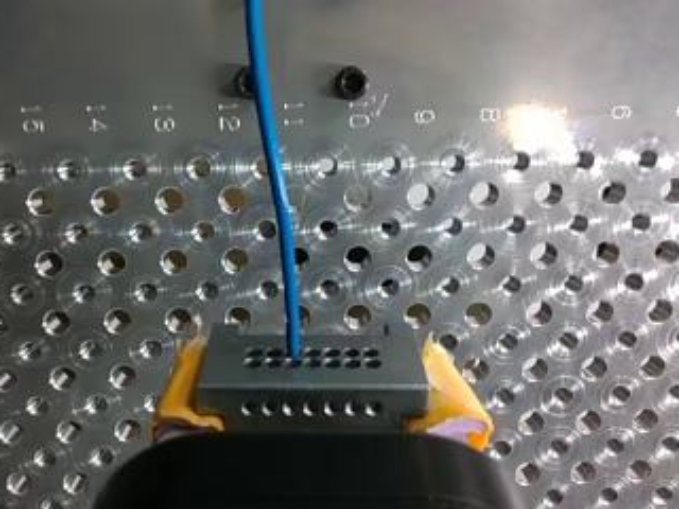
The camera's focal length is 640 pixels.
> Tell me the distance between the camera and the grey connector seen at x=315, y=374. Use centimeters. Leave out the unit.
11.4
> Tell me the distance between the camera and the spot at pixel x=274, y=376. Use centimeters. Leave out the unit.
11.3
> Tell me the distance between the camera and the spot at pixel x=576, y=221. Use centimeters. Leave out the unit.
21.1
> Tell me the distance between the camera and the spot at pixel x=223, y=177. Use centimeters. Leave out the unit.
20.0
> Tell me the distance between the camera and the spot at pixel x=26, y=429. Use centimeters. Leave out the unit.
21.5
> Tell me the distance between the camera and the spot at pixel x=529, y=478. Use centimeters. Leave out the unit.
23.3
